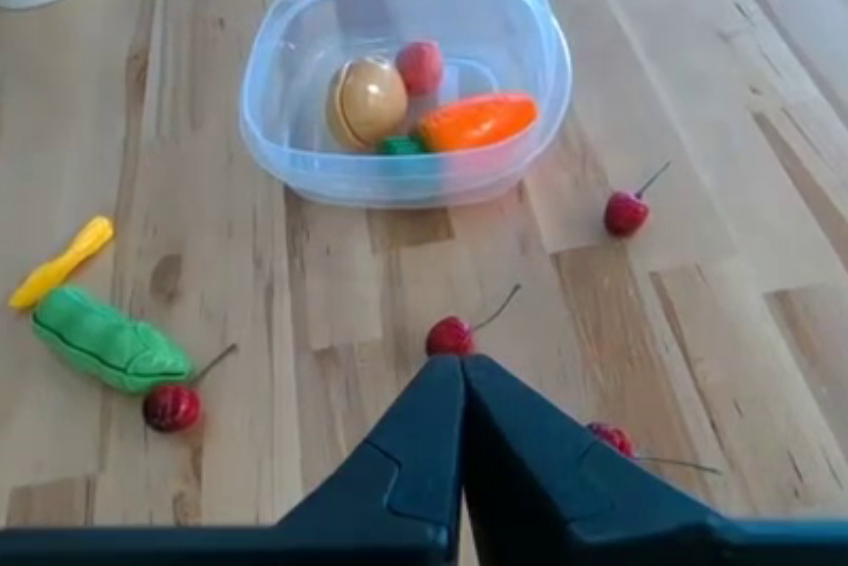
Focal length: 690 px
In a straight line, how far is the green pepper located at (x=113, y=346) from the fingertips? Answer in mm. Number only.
249
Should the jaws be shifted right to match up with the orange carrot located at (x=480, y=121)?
yep
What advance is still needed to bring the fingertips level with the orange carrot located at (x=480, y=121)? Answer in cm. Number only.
26.7
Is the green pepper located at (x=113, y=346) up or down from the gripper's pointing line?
down
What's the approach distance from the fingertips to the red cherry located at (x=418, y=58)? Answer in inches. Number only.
12.4
